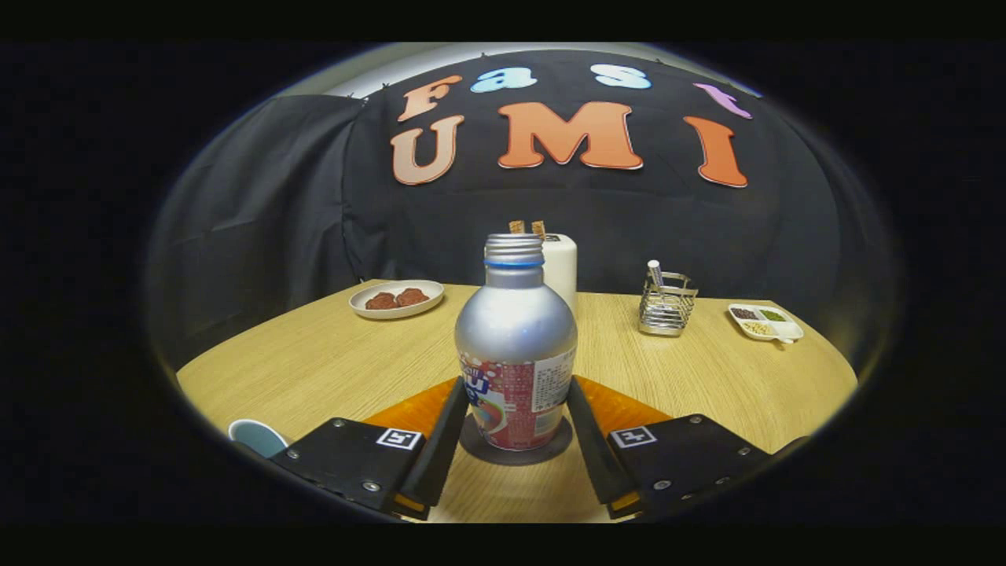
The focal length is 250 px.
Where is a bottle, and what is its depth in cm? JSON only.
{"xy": [515, 328], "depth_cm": 10.8}
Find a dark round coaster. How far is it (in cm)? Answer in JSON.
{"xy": [501, 457], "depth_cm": 14.6}
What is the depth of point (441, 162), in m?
0.653
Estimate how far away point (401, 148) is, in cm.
68.5
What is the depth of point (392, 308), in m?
0.454
